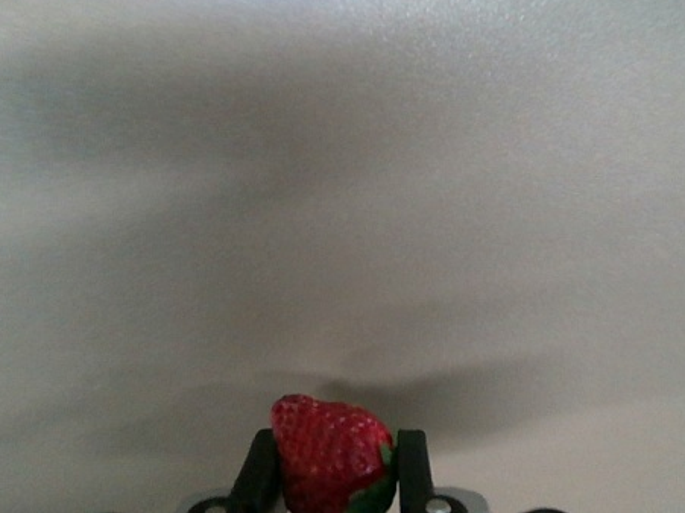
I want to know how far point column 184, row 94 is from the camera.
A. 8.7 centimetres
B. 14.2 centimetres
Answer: B
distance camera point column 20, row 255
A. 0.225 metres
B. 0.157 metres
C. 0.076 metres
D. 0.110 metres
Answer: B
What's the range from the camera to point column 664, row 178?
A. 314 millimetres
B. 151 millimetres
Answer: B
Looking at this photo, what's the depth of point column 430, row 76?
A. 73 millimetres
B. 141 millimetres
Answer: B
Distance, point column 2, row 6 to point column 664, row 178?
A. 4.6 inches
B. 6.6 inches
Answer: B
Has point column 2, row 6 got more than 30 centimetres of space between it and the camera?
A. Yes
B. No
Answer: B
